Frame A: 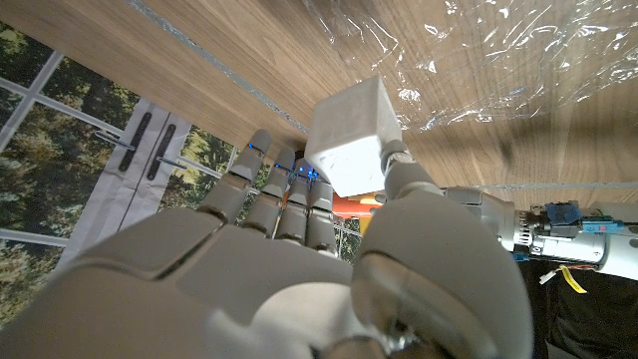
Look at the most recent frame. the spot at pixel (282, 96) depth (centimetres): 35.0
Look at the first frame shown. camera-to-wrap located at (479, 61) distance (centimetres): 22.4
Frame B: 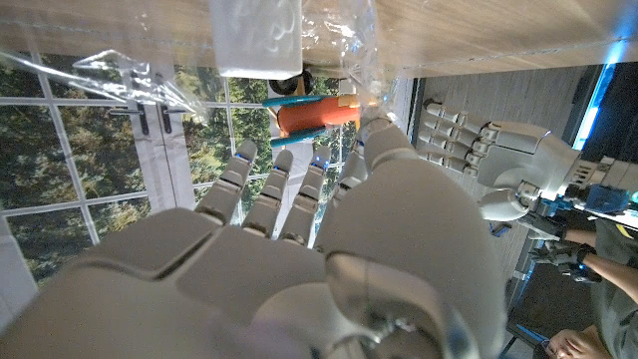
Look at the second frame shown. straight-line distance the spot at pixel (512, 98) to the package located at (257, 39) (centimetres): 187.0
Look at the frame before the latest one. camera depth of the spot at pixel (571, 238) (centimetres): 24.3
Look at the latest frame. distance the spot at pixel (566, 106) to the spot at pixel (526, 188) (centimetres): 153.4
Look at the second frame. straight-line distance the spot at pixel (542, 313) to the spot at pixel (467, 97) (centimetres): 150.6
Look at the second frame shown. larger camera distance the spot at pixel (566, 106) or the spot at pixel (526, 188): spot at pixel (566, 106)
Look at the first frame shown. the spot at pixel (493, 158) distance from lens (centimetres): 37.8
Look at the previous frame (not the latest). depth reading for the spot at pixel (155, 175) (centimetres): 47.3
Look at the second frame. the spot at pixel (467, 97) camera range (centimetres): 164.0
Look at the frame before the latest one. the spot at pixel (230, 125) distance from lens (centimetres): 49.0
